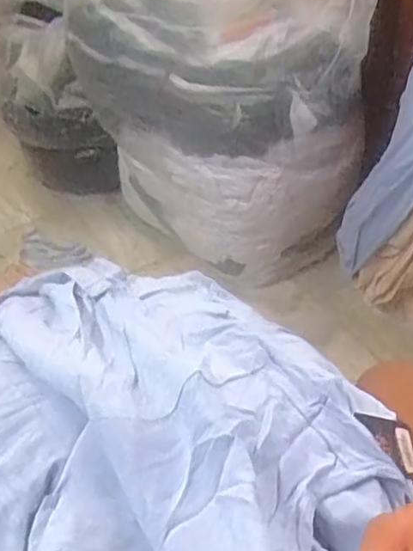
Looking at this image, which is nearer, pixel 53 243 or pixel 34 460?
pixel 34 460

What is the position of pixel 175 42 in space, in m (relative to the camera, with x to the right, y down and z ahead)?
(-0.053, -0.405, 1.120)

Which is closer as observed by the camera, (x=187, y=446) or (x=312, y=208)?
(x=187, y=446)

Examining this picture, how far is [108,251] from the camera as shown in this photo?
150.0 cm

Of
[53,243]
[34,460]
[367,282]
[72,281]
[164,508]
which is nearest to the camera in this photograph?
[164,508]

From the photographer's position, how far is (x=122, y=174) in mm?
1475

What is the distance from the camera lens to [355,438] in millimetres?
400

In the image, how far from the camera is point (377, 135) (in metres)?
1.248

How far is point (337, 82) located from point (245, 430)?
91.7cm

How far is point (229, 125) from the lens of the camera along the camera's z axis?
3.774ft

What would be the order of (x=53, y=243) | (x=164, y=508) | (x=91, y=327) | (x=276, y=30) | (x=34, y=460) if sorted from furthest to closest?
(x=53, y=243)
(x=276, y=30)
(x=91, y=327)
(x=34, y=460)
(x=164, y=508)

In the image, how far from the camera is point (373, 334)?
1282mm

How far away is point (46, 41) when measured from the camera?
1553 millimetres

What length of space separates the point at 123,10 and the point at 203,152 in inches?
11.18

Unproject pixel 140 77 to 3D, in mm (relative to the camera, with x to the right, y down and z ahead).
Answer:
(-120, -361, 1180)

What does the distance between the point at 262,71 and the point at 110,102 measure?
1.129ft

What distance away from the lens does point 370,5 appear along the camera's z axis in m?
1.113

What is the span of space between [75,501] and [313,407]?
0.519 feet

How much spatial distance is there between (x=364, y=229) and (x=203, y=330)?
0.766 meters

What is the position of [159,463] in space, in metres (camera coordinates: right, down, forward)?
(-0.027, 0.107, 0.364)

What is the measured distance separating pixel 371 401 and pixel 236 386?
0.155 m

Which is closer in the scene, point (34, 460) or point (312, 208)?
point (34, 460)

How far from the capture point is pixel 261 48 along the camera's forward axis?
41.60 inches
